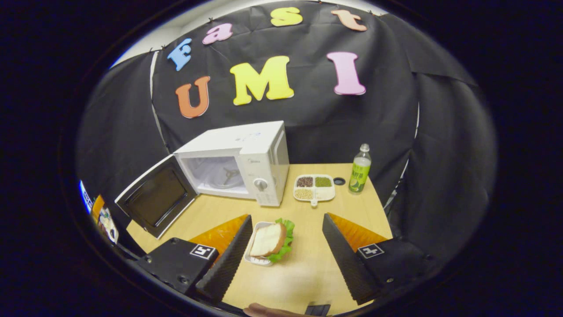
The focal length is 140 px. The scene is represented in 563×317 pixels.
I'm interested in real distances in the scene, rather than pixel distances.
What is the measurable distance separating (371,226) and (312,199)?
23.7 centimetres

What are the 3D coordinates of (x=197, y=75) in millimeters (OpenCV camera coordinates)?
(-530, -606, 592)

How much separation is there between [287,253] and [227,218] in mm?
264

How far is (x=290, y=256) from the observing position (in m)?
0.298

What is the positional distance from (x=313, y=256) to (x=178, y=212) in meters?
0.558

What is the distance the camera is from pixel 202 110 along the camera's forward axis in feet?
2.379

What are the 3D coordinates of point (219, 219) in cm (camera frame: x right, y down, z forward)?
(-23.8, 24.4, 45.0)

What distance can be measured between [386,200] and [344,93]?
37.85 inches

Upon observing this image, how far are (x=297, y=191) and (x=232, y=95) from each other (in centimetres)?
66.2

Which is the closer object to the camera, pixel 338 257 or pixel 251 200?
pixel 338 257

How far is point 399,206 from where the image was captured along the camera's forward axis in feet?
2.430

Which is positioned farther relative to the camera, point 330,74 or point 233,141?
point 330,74

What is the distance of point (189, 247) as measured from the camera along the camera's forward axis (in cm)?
5.9

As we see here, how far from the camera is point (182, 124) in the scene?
770 mm

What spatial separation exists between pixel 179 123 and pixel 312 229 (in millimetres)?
1061

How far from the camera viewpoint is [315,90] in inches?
23.72

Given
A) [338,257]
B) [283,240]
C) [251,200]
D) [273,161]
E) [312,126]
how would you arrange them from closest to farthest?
[338,257] → [283,240] → [273,161] → [251,200] → [312,126]

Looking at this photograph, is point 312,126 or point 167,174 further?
point 312,126

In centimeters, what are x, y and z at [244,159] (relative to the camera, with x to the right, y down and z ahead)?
(-10.8, -0.6, 38.2)

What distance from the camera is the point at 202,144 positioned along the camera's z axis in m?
0.496

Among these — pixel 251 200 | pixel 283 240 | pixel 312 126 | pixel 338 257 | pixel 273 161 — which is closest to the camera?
pixel 338 257

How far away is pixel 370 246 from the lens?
64 mm

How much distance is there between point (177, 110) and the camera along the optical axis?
2.339 feet
